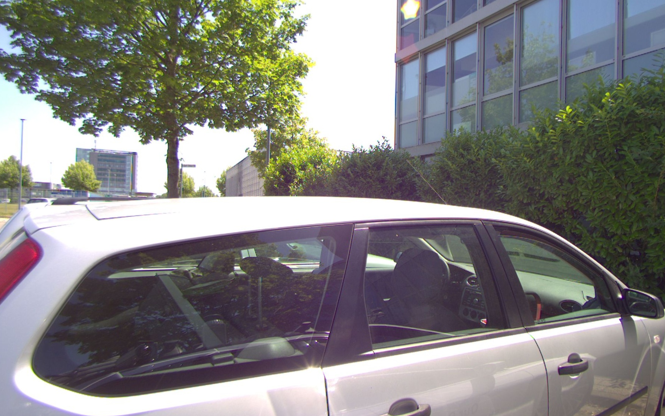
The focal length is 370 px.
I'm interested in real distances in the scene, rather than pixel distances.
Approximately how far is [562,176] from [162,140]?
335 inches

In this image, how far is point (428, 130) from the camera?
1268cm

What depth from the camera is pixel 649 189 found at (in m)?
4.12

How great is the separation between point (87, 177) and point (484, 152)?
280ft

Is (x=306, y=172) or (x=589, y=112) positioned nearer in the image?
(x=589, y=112)

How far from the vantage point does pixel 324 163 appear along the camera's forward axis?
1187cm

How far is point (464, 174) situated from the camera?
703cm

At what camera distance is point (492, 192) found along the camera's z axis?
21.5 ft

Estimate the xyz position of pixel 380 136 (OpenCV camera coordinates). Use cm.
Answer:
(141, -203, 1074)

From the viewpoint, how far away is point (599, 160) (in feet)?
15.4

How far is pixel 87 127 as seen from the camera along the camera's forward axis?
1025 cm

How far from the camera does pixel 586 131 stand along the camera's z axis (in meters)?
4.69

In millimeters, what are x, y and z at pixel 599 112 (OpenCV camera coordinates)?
(3430, -1175, 4605)

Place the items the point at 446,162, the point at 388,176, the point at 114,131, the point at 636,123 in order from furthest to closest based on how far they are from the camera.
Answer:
the point at 114,131 → the point at 388,176 → the point at 446,162 → the point at 636,123

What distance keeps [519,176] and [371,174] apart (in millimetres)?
3859

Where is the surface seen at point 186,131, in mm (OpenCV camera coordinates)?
(-3776, -1902, 9633)

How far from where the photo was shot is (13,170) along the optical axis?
69471 mm

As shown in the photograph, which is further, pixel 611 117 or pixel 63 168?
pixel 63 168

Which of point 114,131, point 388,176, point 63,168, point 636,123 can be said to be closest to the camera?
point 636,123

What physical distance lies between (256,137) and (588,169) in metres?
16.8

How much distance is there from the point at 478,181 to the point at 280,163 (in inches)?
317

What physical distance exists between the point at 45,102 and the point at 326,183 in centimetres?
742

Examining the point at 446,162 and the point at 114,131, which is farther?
the point at 114,131
